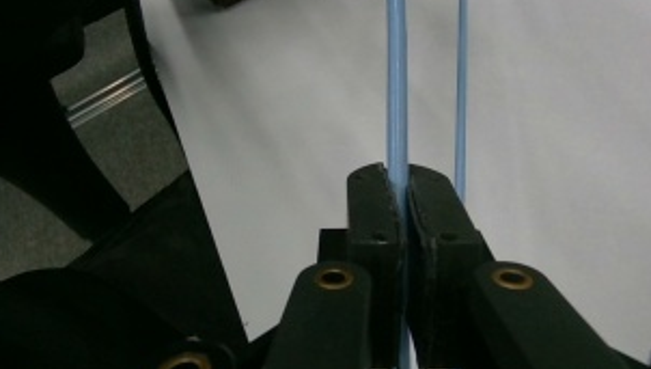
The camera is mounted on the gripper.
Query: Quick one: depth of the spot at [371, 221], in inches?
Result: The spot at [371, 221] sits 3.3 inches from the camera.
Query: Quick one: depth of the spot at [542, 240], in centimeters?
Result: The depth of the spot at [542, 240] is 20.5 centimeters.
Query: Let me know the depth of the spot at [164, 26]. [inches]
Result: The distance between the lens and the spot at [164, 26] is 14.4 inches.
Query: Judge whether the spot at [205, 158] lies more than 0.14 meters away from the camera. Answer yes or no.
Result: Yes.
